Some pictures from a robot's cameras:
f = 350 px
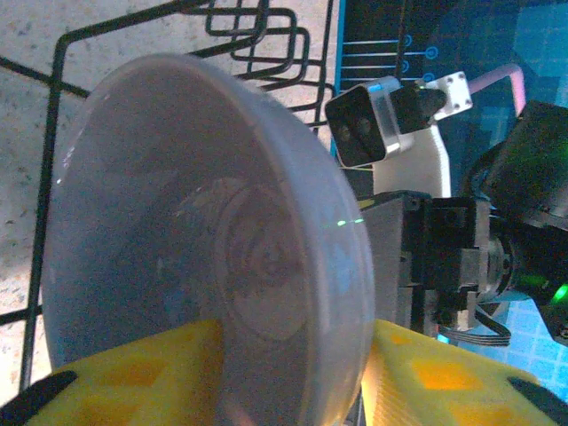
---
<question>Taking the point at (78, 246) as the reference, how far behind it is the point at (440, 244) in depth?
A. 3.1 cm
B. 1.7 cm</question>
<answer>A. 3.1 cm</answer>
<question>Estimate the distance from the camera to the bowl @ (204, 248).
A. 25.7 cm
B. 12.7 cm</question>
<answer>B. 12.7 cm</answer>
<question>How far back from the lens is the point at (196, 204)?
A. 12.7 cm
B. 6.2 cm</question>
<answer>A. 12.7 cm</answer>
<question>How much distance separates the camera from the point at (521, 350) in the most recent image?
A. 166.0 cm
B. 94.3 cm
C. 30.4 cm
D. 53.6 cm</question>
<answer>D. 53.6 cm</answer>
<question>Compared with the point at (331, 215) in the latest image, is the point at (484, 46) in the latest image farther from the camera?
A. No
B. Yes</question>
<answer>B. Yes</answer>
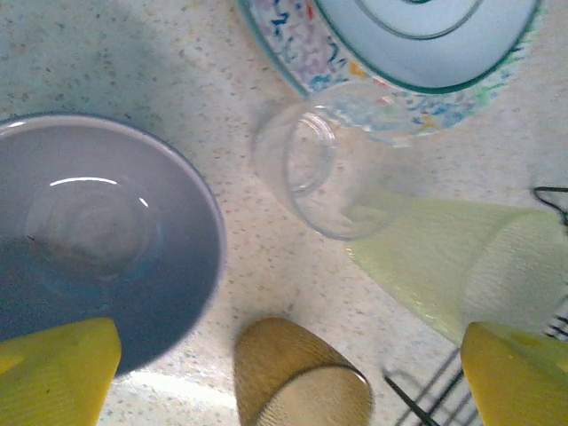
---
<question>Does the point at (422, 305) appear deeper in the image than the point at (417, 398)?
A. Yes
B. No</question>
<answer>B. No</answer>
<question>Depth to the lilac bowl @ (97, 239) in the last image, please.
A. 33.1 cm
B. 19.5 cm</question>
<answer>B. 19.5 cm</answer>
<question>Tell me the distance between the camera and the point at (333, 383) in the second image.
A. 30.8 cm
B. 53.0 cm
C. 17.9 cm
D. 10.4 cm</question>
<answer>C. 17.9 cm</answer>
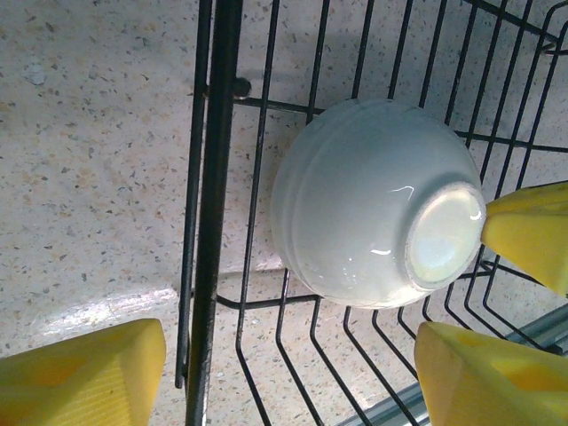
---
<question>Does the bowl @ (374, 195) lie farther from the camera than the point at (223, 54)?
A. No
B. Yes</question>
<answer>B. Yes</answer>
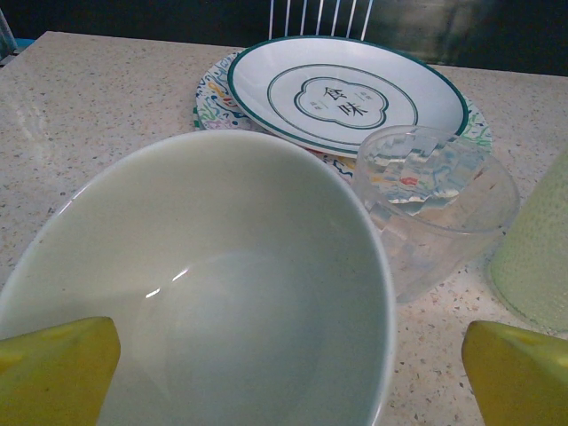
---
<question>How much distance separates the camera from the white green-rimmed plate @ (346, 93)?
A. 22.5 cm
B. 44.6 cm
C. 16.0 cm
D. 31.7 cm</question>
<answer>D. 31.7 cm</answer>
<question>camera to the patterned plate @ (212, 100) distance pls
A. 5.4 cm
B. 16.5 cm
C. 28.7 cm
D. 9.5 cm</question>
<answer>C. 28.7 cm</answer>
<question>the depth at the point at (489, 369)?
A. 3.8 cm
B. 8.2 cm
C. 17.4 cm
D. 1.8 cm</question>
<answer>B. 8.2 cm</answer>
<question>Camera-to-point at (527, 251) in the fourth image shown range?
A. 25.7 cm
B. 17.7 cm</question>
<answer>B. 17.7 cm</answer>
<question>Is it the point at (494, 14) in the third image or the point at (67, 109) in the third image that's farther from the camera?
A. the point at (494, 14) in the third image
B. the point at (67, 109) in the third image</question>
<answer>A. the point at (494, 14) in the third image</answer>
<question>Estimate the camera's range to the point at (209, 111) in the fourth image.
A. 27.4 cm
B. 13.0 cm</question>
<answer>A. 27.4 cm</answer>
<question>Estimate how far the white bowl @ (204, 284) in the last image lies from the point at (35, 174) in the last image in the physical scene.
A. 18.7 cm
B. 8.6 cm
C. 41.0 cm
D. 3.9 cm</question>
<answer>A. 18.7 cm</answer>
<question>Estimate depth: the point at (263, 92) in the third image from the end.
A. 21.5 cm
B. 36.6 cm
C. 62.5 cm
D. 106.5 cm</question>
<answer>A. 21.5 cm</answer>
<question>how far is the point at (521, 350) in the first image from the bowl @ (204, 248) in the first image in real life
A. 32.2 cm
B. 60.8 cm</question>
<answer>B. 60.8 cm</answer>
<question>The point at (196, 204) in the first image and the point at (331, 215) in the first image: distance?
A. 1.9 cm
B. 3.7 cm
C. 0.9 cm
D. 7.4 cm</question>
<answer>D. 7.4 cm</answer>
